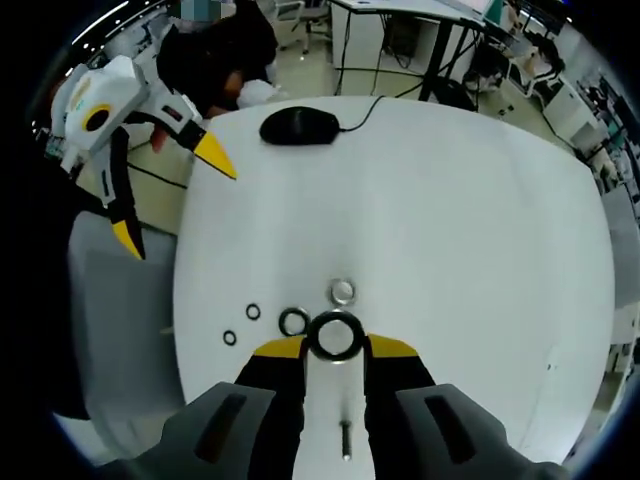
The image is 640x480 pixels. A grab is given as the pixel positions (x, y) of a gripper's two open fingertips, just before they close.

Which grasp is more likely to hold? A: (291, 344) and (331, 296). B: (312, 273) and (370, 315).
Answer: B

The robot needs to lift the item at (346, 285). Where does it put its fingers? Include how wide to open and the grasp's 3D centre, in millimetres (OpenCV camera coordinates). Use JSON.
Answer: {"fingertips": [[324, 280], [361, 305]], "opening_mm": 40, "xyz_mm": [14, 42, 183]}

